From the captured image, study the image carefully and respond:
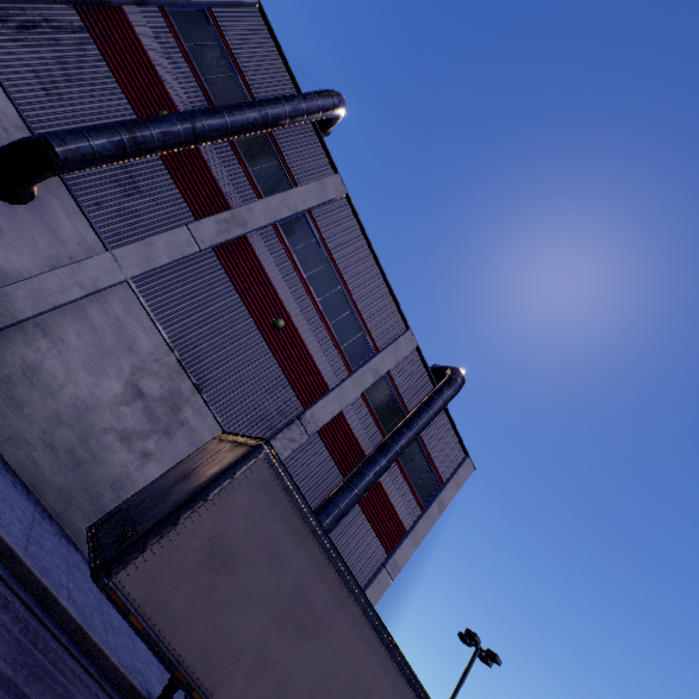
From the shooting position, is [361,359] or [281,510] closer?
[281,510]

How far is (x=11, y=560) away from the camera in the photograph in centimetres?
659

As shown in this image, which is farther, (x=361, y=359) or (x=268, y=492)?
(x=361, y=359)

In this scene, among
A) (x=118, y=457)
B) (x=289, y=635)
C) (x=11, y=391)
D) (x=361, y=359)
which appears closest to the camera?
(x=289, y=635)

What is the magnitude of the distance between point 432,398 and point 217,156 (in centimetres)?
1321

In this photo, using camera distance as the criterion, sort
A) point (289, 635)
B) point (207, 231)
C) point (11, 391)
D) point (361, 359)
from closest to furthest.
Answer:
point (289, 635) < point (11, 391) < point (207, 231) < point (361, 359)

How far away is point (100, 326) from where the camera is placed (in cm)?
1160

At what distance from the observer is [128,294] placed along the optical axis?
12.1m

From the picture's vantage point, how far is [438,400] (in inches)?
686

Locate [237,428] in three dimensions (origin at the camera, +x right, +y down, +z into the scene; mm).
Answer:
(-3988, 2820, 13756)

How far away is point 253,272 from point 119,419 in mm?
6702

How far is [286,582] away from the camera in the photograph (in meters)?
6.44

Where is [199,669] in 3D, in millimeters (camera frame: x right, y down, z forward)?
(-2155, 4622, 5557)

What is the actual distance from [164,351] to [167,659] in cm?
907

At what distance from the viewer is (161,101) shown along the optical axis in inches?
518

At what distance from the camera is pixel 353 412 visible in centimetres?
1682

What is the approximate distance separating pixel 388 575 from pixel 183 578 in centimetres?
1392

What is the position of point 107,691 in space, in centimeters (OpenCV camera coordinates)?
(-428, 607, 688)

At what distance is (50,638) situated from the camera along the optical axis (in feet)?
20.9

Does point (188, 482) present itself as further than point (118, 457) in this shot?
No

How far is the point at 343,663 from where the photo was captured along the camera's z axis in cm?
686

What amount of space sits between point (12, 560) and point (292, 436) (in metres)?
8.88

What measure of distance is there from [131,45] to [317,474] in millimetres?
16451
